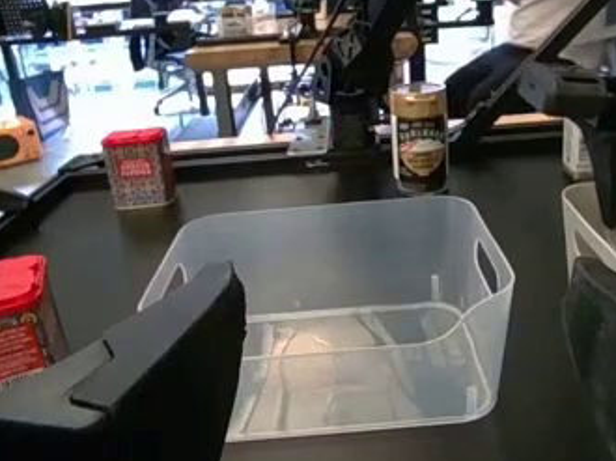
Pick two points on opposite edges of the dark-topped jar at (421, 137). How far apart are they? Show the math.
Real size ≈ 5.9 cm
Opposite edges: (392, 137), (447, 137)
Size in pixels = 447 − 392 = 55 px
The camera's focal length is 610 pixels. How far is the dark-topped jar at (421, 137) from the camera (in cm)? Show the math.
Distance = focal length × real size / size in pixels = 610 × 5.9 / 55 = 65.4 cm
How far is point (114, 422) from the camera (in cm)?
5.9
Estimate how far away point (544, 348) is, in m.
0.396
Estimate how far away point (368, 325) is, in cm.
42.2
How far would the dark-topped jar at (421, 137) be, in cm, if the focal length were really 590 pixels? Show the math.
Distance = focal length × real size / size in pixels = 590 × 5.9 / 55 = 63.3 cm
